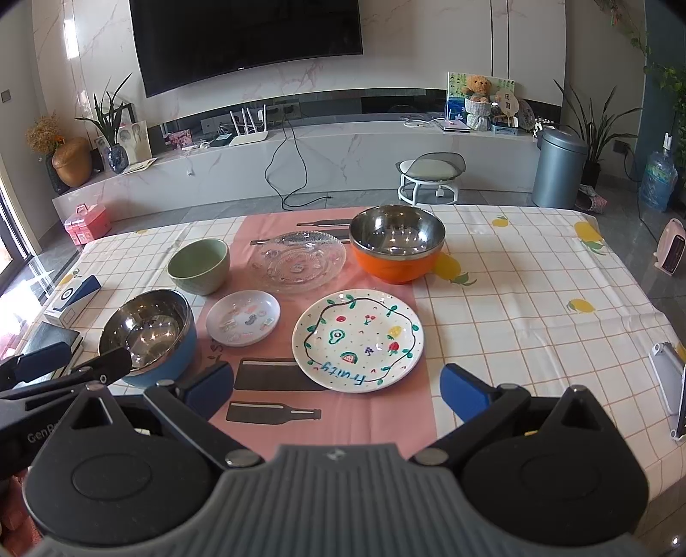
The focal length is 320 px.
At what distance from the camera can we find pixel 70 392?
4.05 inches

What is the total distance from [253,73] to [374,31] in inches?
26.10

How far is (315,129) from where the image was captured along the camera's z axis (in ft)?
4.857

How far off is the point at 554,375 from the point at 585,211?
60.69 inches

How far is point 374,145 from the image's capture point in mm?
1400

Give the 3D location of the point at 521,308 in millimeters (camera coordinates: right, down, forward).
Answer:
(243, 25, 377)

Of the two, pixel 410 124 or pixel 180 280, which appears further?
pixel 410 124

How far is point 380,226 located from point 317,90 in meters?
1.392

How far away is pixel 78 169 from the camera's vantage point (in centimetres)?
152.0

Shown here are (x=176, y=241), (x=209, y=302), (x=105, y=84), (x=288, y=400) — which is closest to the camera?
(x=288, y=400)

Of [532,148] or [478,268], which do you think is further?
[532,148]

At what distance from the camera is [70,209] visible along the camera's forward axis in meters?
1.619

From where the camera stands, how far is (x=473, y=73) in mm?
1300

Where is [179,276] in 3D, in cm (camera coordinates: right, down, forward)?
(-23.5, -1.9, 43.7)

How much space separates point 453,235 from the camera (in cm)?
51.0

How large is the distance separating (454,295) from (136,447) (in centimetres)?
40.6

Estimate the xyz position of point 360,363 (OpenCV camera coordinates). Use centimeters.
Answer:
(2.5, 8.0, 33.6)

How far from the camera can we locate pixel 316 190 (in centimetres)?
157.0

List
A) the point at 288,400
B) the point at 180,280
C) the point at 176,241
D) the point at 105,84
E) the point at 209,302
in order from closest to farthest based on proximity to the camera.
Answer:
the point at 288,400, the point at 180,280, the point at 209,302, the point at 176,241, the point at 105,84

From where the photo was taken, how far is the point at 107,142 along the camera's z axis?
1505 mm

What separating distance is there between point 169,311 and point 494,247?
48.5cm

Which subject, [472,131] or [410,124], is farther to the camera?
[410,124]

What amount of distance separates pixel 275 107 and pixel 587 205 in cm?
173.0
